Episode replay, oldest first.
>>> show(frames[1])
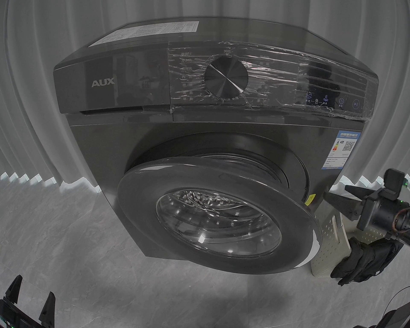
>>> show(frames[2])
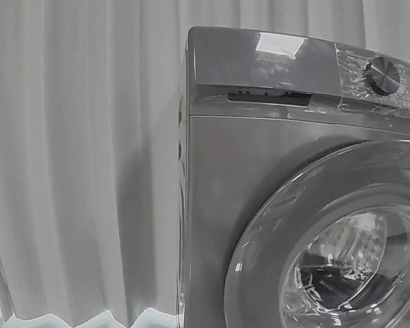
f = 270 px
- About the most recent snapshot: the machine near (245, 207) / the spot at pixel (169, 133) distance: 49.1 cm
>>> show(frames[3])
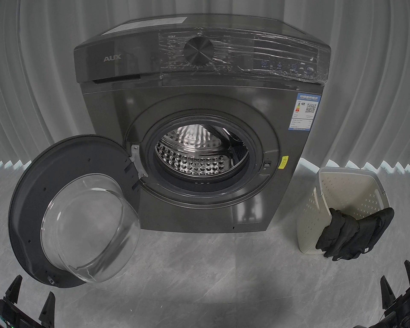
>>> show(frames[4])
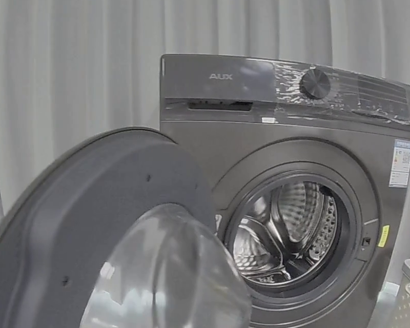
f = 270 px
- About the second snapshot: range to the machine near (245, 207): 39.4 cm
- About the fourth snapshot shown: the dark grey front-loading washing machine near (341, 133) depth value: 54.3 cm
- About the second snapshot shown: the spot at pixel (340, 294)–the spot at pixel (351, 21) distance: 85.5 cm
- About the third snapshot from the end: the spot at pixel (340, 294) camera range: 52.9 cm
